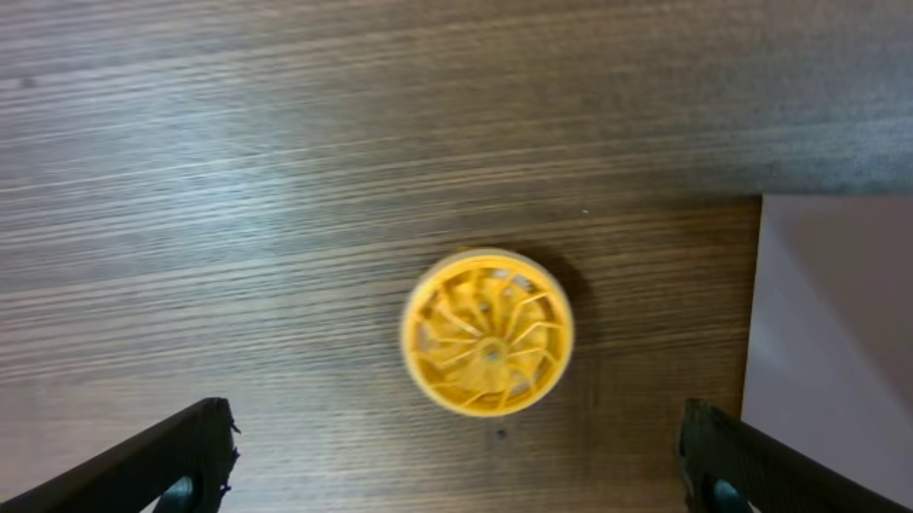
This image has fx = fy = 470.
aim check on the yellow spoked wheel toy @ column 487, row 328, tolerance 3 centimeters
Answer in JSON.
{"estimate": true}
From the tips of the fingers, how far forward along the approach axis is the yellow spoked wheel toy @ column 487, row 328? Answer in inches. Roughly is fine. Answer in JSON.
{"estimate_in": 2}
